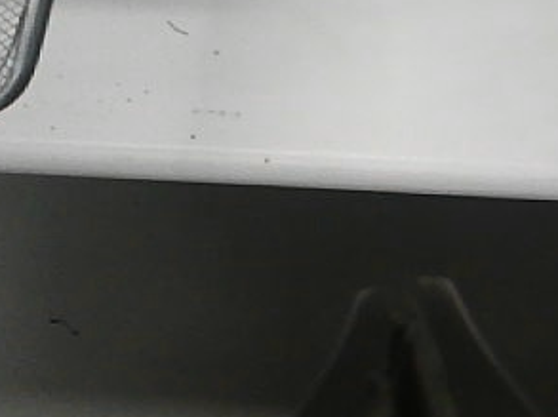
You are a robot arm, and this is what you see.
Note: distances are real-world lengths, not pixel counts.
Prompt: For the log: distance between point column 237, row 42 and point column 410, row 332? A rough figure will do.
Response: about 305 millimeters

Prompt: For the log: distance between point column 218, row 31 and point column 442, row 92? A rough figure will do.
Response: about 99 millimeters

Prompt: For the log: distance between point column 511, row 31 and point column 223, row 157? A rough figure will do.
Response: about 127 millimeters

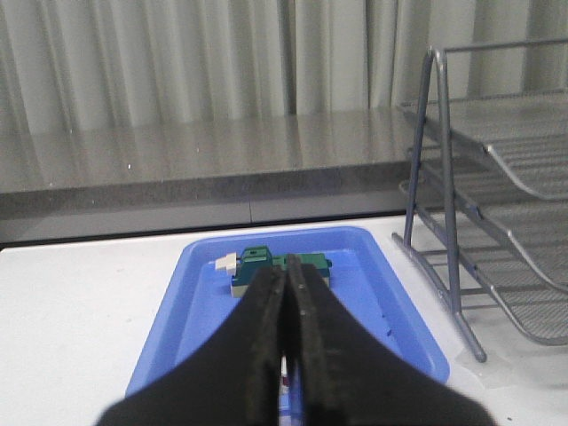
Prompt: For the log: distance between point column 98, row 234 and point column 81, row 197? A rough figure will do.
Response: about 72 millimeters

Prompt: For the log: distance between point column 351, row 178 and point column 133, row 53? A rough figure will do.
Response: about 860 millimeters

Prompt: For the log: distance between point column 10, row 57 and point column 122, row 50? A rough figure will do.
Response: about 330 millimeters

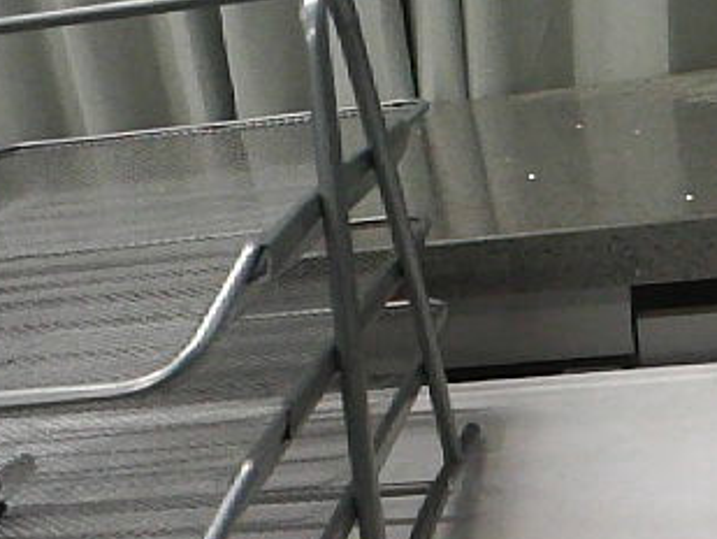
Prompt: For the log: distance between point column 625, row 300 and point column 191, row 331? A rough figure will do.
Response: about 364 millimeters

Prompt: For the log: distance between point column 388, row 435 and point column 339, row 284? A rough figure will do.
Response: about 92 millimeters

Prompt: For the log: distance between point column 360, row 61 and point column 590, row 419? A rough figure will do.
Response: about 267 millimeters

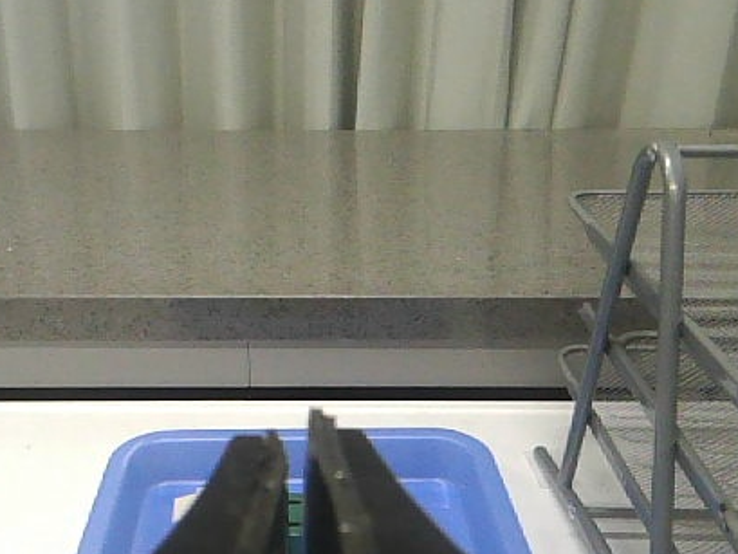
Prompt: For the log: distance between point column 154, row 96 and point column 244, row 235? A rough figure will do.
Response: about 523 millimeters

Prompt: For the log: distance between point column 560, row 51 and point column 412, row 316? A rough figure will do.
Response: about 699 millimeters

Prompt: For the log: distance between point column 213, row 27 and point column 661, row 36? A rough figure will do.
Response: about 637 millimeters

